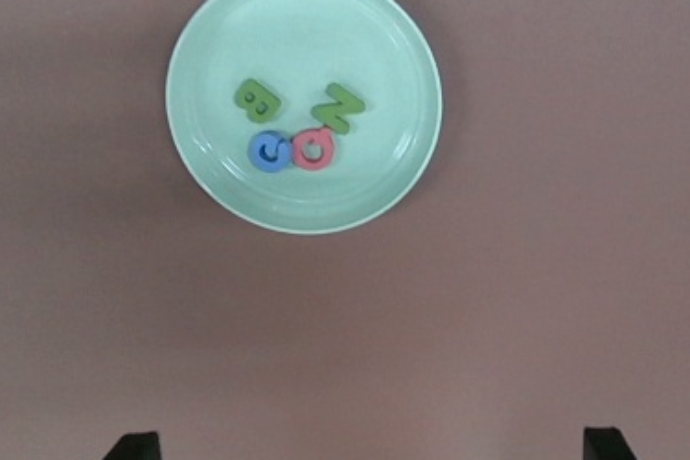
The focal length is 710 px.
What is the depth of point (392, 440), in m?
0.64
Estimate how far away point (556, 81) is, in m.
0.54
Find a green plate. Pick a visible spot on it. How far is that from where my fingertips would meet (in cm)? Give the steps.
Where the fingertips would meet: at (373, 442), depth ≈ 16.4 cm
Green plate: at (291, 32), depth ≈ 51.5 cm
Forward = object depth - fingertip depth = 51.5 - 16.4 = 35.1 cm
Right of the fingertips ≈ -8.2 cm
Down from the fingertips ≈ -16.9 cm
Total distance = √(forward² + right² + down²) = √(35.1² + (-8.2)² + (-16.9)²) = 39.8 cm
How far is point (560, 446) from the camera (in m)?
0.65
